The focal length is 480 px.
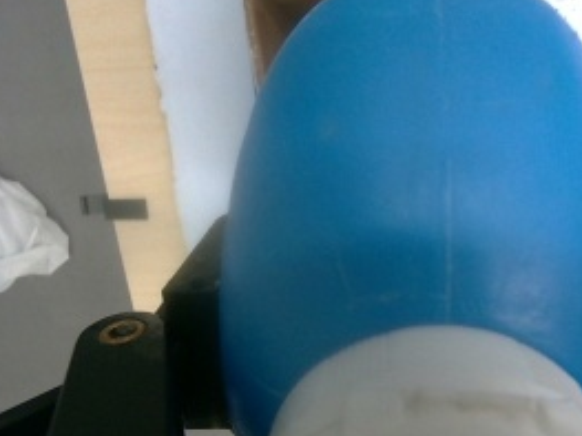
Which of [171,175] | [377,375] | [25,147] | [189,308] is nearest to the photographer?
[377,375]

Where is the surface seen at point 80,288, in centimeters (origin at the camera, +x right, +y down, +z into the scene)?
(-54.1, 18.5, 131.5)

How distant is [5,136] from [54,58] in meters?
0.235

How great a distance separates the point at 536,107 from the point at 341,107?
2.8cm

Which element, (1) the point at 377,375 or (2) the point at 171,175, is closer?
(1) the point at 377,375

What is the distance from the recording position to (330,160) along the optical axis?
0.068m

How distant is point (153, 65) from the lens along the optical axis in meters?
0.466

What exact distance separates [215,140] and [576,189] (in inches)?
16.53

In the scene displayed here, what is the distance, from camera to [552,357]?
0.201 ft

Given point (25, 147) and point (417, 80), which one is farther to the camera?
point (25, 147)

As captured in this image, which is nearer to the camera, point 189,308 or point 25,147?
point 189,308

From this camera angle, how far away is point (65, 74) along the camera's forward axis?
1.215m

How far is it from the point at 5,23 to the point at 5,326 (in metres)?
0.774

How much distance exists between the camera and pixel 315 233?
6.7cm

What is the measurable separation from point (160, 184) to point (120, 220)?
60mm

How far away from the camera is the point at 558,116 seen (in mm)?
65

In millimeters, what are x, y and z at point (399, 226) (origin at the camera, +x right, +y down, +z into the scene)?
(15, 1, 63)

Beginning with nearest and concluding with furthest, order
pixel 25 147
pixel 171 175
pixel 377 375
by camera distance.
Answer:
1. pixel 377 375
2. pixel 171 175
3. pixel 25 147

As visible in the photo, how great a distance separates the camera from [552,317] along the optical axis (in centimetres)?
6.2

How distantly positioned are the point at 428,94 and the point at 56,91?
1.328m

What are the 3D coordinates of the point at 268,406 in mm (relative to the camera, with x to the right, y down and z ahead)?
(-3, 27, 70)

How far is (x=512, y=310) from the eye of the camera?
61 mm

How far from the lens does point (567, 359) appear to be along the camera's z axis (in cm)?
6.2
